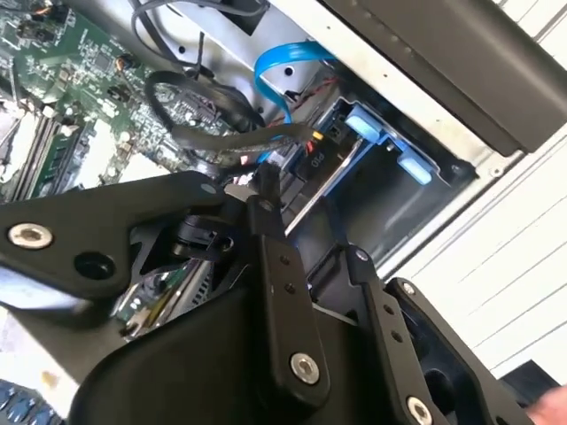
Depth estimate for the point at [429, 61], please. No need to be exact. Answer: The depth at the point at [429, 61] is 13 cm.
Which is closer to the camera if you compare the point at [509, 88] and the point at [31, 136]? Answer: In the depth comparison of the point at [509, 88] and the point at [31, 136], the closer one is the point at [509, 88].
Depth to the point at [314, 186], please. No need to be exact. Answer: The range from the camera to the point at [314, 186] is 18 cm.
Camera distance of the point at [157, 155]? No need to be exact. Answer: The distance from the camera to the point at [157, 155] comes out to 32 cm.
